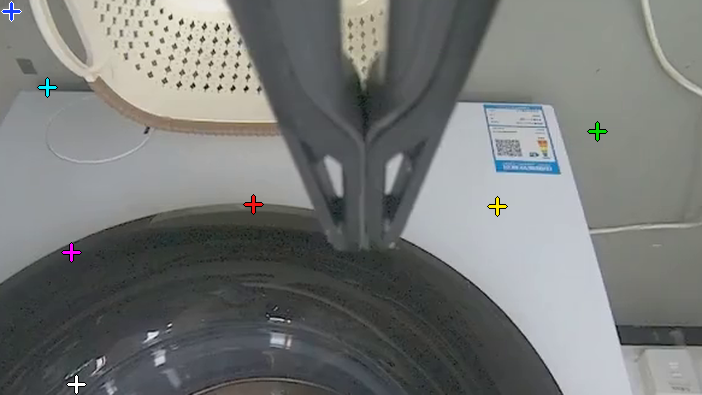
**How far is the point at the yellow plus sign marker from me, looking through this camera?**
588 mm

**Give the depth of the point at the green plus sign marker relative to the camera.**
772 mm

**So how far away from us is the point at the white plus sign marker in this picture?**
423 mm

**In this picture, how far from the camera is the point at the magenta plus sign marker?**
469 mm

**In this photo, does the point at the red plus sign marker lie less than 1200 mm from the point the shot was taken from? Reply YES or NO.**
YES

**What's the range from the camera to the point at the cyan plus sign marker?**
729 mm

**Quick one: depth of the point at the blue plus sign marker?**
656 mm

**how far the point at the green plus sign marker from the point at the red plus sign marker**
466 mm

